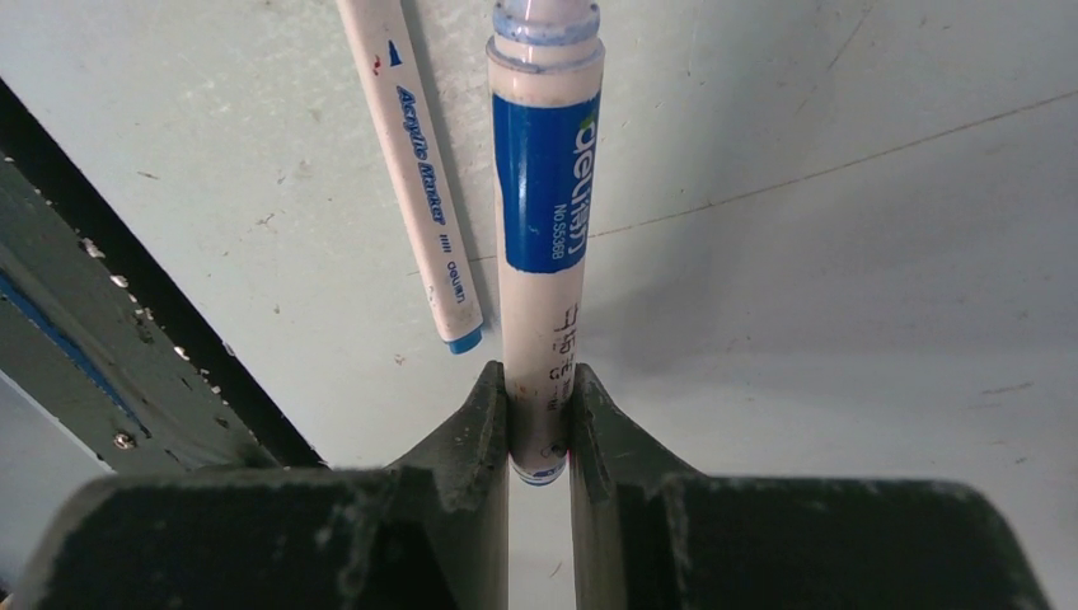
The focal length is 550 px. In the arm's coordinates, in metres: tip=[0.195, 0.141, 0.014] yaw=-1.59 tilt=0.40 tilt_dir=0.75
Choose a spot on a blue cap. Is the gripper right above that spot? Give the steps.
Blue cap: at (462, 343)
Where the gripper would land: (552, 346)
Gap right in the image ~ -0.023 m
Gap up in the image ~ 0.005 m
Image right, in the arm's axes = (cos(yaw), sin(yaw)) = (cos(-1.59), sin(-1.59)) = (-0.019, -1.000)
Image up, in the arm's axes = (-sin(yaw), cos(yaw)) = (1.000, -0.019)
Move = gap right * image right + gap up * image up = -0.023 * (-0.019, -1.000) + 0.005 * (1.000, -0.019) = (0.005, 0.023) m
Target = tip + move = (0.195, 0.141) + (0.005, 0.023) = (0.200, 0.164) m
Length of the move = sqrt(0.005**2 + 0.023**2) = 0.024 m
Lined up (within 0.02 m)? 0.024 >= 0.02, so no
